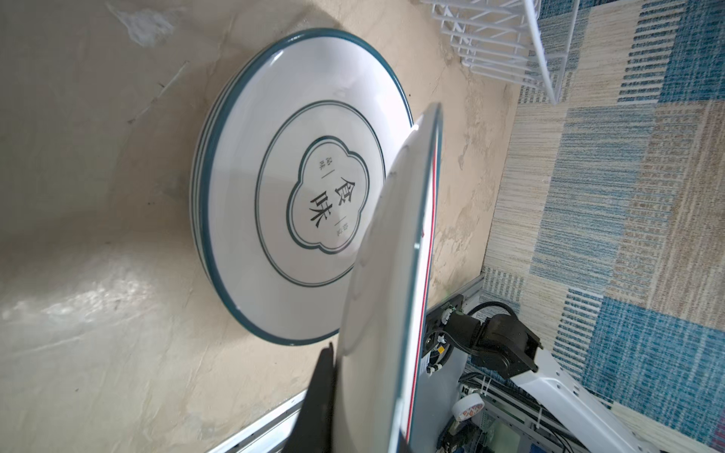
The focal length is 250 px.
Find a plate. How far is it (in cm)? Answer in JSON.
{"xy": [308, 123], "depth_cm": 17.3}
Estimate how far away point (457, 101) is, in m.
0.375
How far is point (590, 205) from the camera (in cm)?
59.8
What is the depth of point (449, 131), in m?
0.374
